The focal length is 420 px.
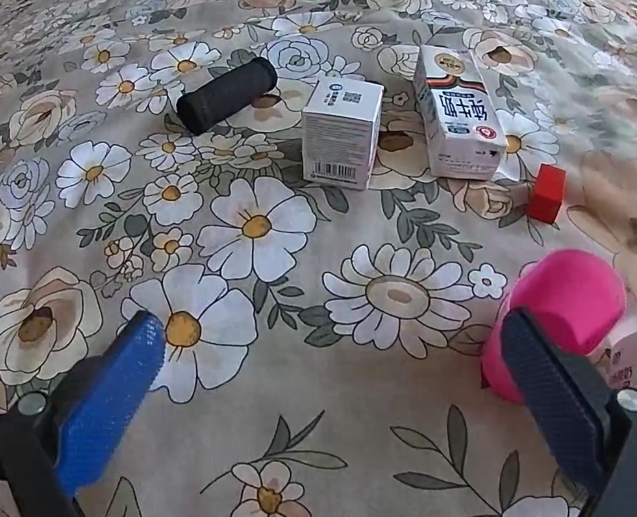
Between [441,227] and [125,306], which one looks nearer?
[125,306]

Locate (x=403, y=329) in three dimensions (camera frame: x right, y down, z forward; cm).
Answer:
(4.4, 3.8, 21.5)

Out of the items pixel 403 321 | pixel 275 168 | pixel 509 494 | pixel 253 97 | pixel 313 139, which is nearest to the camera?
pixel 509 494

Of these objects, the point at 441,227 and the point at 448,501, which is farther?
the point at 441,227

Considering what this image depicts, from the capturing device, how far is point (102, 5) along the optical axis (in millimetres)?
511

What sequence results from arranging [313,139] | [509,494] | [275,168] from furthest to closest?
[275,168] > [313,139] > [509,494]

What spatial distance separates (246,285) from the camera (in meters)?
0.23

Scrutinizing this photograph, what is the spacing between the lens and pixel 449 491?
162 mm

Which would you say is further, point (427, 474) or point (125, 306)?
point (125, 306)

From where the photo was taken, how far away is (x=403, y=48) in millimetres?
367

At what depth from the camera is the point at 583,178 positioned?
0.27 metres

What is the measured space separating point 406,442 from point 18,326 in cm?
23.5

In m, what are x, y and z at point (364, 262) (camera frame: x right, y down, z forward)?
(0.026, 0.003, 0.241)

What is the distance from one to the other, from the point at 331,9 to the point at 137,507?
19.75 inches

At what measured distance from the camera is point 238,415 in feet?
0.62

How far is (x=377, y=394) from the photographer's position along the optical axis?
195 mm

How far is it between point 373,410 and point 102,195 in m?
0.23

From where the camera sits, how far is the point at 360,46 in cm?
37.2

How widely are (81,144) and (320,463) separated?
0.965 ft

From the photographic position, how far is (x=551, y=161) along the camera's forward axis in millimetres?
282

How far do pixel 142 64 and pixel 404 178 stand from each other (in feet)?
0.94

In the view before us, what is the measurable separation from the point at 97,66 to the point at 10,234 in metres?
0.22

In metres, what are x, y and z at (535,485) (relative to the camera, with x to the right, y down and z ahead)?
(0.097, 0.110, 0.155)
